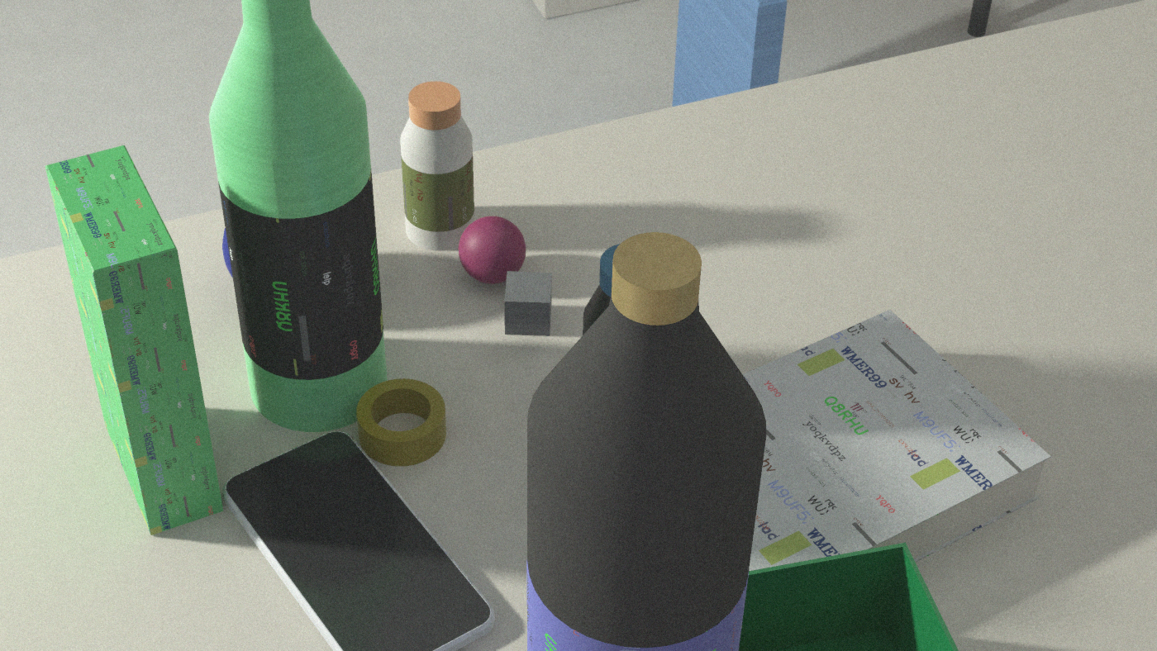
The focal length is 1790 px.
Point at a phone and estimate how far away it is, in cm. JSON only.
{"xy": [356, 551], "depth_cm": 89.9}
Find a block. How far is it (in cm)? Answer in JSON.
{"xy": [528, 303], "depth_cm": 101.2}
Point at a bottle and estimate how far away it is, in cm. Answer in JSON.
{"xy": [643, 472], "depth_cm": 62.1}
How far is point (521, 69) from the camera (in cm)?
271.7
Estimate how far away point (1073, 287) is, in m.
1.068
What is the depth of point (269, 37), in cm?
82.3
